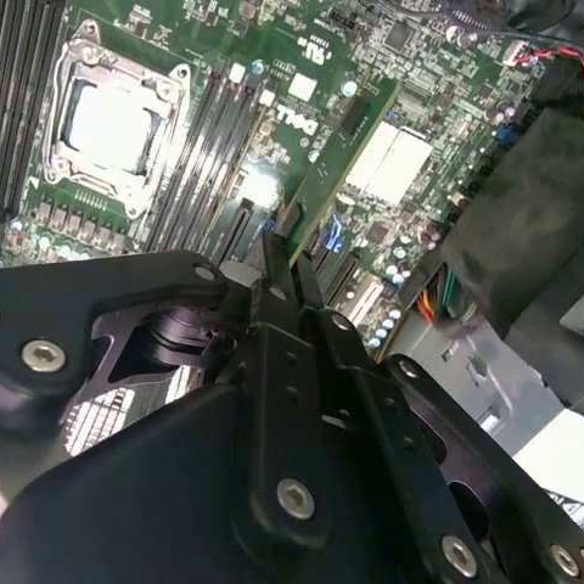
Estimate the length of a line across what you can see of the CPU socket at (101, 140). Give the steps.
Real span: about 8.3 cm
Opposite edges: (82, 185), (137, 62)
Span in pixels = sqrt((137 - 82)^2 + (185 - 62)^2) = 135 px
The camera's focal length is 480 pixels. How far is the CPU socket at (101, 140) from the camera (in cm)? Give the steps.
Depth = focal length * real span / span in pixels = 480 * 8.3 / 135 = 29.5 cm
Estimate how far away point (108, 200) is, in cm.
32.0
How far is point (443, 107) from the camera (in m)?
0.281
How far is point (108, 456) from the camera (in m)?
0.064
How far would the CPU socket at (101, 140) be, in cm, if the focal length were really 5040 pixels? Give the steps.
Depth = focal length * real span / span in pixels = 5040 * 8.3 / 135 = 309.9 cm
